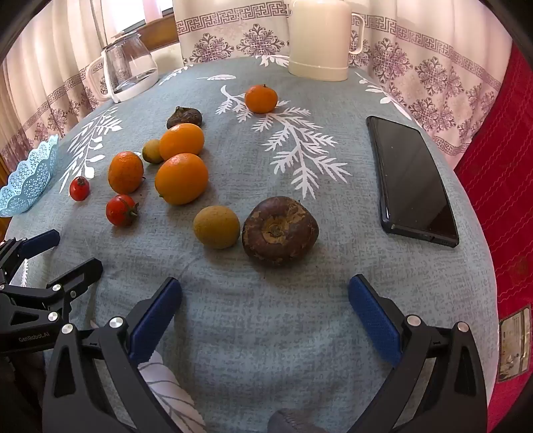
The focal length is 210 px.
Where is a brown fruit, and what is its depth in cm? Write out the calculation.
Position in the image: (280, 230)
Edges: (254, 260), (303, 206)
Size in pixels = sqrt((303 - 254)^2 + (260 - 206)^2) = 73 px
Real size: about 4.0 cm
Distance = focal length * real size / size in pixels = 210 * 4.0 / 73 = 11.5 cm
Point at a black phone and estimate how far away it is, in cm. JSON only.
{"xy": [413, 180], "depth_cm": 14.3}
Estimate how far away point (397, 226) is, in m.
0.120
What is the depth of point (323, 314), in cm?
9.8
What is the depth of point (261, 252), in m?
0.107
